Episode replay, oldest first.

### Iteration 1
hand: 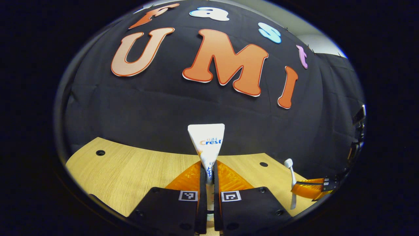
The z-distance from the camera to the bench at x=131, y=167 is 11.5 inches.
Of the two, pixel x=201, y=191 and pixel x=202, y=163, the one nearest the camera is pixel x=201, y=191.

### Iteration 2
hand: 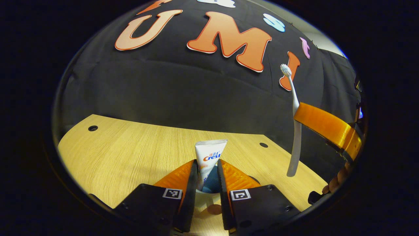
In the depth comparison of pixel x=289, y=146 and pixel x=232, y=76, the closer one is pixel x=232, y=76.
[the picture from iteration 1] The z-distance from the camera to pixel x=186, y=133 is 18.5 inches.
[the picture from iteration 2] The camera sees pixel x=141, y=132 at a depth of 14.5 inches.

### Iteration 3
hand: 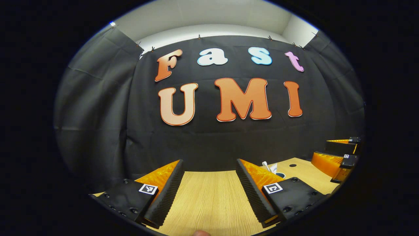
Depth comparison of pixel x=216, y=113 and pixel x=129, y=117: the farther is pixel x=129, y=117.
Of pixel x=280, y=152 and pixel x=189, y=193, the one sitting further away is pixel x=280, y=152.
